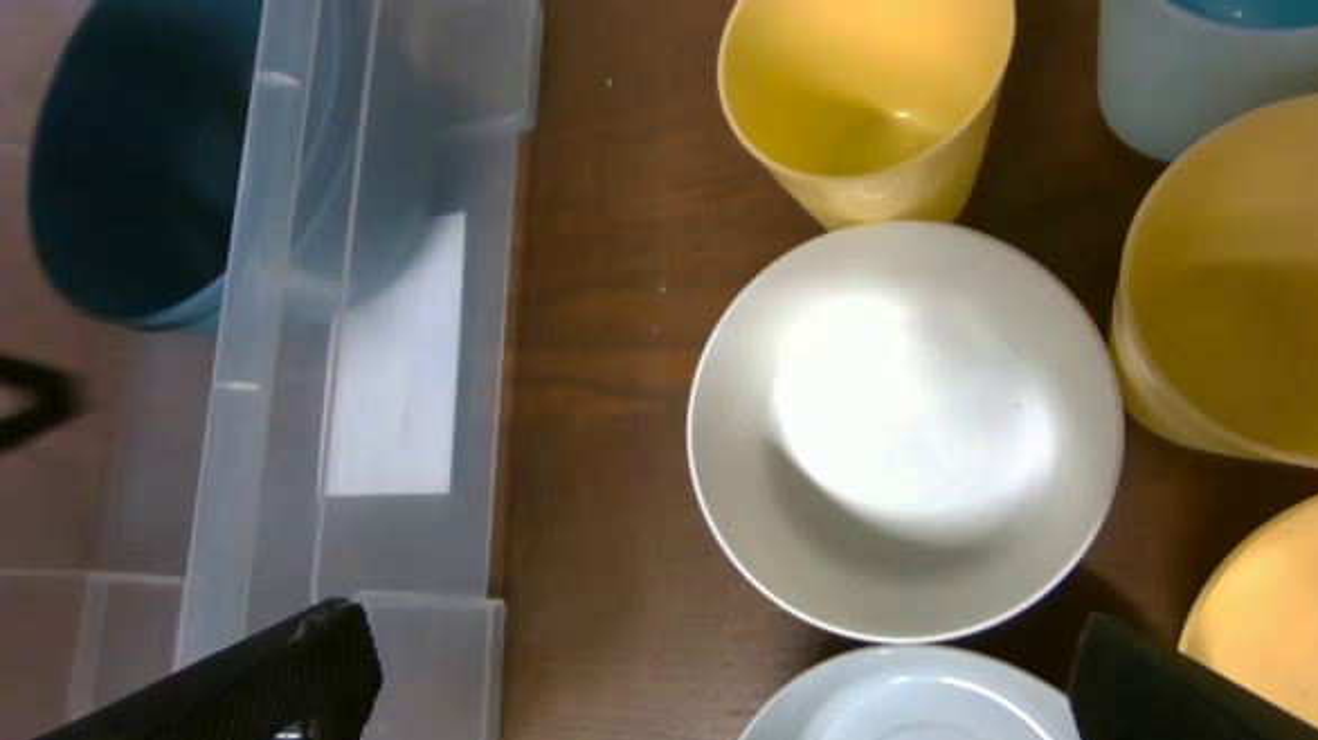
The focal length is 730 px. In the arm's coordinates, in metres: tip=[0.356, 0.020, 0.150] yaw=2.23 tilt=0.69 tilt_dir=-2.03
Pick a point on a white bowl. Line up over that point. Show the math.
White bowl: at (907, 419)
Going straight down, the gripper lands at: (863, 599)
Offset right in the image ≈ 0.011 m
Offset up in the image ≈ 0.057 m
Image right, in the arm's axes = (cos(yaw), sin(yaw)) = (cos(2.23), sin(2.23)) = (-0.612, 0.790)
Image up, in the arm's axes = (-sin(yaw), cos(yaw)) = (-0.790, -0.612)
Move = offset right · image right + offset up · image up = 0.011 · (-0.612, 0.790) + 0.057 · (-0.790, -0.612) = (-0.052, -0.026) m
Target = tip + move = (0.356, 0.020) + (-0.052, -0.026) = (0.304, -0.006) m
Length of the move = √((-0.052)² + (-0.026)²) = 0.058 m
Lined up to begin with (within 0.02 m)? 0.058 ≥ 0.02, so no
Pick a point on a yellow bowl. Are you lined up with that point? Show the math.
Yellow bowl: at (1312, 626)
Going straight down, the gripper lands at: (863, 599)
Offset right in the image ≈ 0.118 m
Offset up in the image ≈ -0.006 m
Image right, in the arm's axes = (cos(yaw), sin(yaw)) = (cos(2.23), sin(2.23)) = (-0.612, 0.790)
Image up, in the arm's axes = (-sin(yaw), cos(yaw)) = (-0.790, -0.612)
Move = offset right · image right + offset up · image up = 0.118 · (-0.612, 0.790) + (-0.006) · (-0.790, -0.612) = (-0.067, 0.097) m
Target = tip + move = (0.356, 0.020) + (-0.067, 0.097) = (0.289, 0.117) m
Length of the move = √((-0.067)² + 0.097²) = 0.118 m
Lined up (within 0.02 m)? 0.118 ≥ 0.02, so no
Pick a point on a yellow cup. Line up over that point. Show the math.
Yellow cup: at (858, 77)
Going straight down, the gripper lands at: (863, 599)
Offset right in the image ≈ 0.003 m
Offset up in the image ≈ 0.170 m
Image right, in the arm's axes = (cos(yaw), sin(yaw)) = (cos(2.23), sin(2.23)) = (-0.612, 0.790)
Image up, in the arm's axes = (-sin(yaw), cos(yaw)) = (-0.790, -0.612)
Move = offset right · image right + offset up · image up = 0.003 · (-0.612, 0.790) + 0.170 · (-0.790, -0.612) = (-0.136, -0.102) m
Target = tip + move = (0.356, 0.020) + (-0.136, -0.102) = (0.220, -0.082) m
Length of the move = √((-0.136)² + (-0.102)²) = 0.170 m
Lined up to begin with (within 0.02 m)? 0.170 ≥ 0.02, so no
